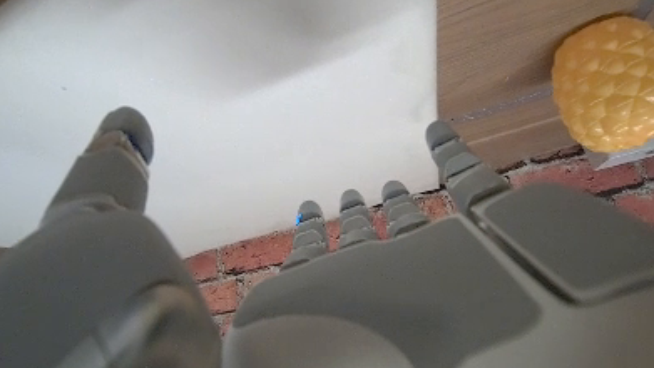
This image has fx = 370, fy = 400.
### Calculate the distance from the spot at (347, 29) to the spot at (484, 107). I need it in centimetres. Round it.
Approx. 25 centimetres.

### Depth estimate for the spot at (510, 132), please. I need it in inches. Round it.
Approx. 21 inches.

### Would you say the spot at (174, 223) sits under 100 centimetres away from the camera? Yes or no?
Yes.

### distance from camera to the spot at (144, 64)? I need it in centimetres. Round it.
Approx. 25 centimetres.

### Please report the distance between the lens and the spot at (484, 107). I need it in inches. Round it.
Approx. 17 inches.

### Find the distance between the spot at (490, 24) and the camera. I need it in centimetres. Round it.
Approx. 30 centimetres.

